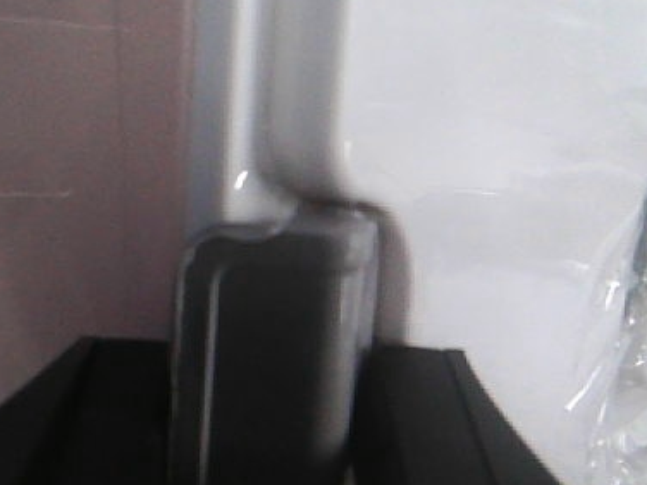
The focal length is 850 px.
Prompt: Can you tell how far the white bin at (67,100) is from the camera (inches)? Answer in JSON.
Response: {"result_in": 4.2}

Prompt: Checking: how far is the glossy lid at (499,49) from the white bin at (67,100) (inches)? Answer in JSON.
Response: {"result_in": 2.3}

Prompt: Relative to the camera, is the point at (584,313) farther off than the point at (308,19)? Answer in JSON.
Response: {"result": true}

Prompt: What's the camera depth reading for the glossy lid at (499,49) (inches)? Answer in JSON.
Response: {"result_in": 4.5}

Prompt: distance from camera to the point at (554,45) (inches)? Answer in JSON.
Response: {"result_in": 4.8}

